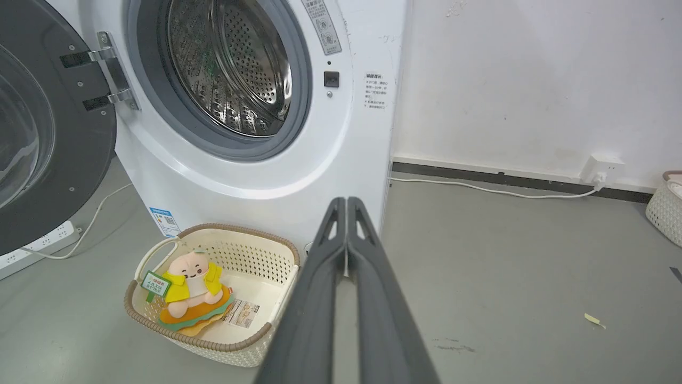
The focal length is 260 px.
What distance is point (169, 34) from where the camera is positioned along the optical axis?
1.585ft

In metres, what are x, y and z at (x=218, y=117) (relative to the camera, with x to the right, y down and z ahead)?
(-0.260, -0.158, 0.562)

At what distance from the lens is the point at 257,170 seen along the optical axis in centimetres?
51.6

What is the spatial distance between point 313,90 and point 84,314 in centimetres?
74.0

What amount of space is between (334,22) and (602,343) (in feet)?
2.614

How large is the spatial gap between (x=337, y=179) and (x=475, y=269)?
475 mm

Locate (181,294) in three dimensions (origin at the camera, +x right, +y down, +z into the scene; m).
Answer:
(-0.304, 0.202, 0.499)

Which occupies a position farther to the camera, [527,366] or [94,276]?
[94,276]

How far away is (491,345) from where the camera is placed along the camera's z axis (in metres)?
0.523

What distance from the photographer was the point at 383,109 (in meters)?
0.363

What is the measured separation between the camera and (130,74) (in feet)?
1.517

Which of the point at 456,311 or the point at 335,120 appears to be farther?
the point at 456,311

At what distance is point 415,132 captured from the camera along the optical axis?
0.906 m

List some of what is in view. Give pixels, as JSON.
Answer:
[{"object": "white power strip", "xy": [38, 245]}]

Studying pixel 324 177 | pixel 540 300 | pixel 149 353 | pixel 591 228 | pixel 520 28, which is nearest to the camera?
pixel 324 177

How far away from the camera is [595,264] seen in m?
0.662

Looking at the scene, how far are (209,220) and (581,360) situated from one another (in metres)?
0.852

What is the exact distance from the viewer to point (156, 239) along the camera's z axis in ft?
2.527
